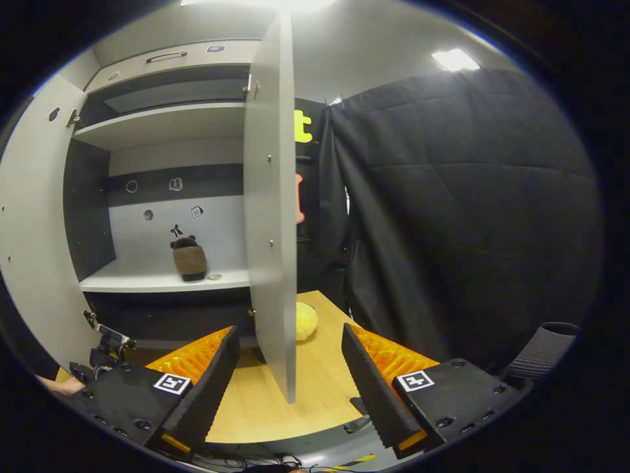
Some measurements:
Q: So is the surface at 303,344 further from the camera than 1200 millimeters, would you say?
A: no
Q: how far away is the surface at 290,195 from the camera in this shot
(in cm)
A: about 17 centimeters
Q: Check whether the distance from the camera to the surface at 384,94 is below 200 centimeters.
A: yes
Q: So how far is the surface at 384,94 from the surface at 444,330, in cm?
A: about 134 centimeters
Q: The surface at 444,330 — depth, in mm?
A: about 711 millimeters
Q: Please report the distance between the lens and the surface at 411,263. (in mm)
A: about 874 millimeters
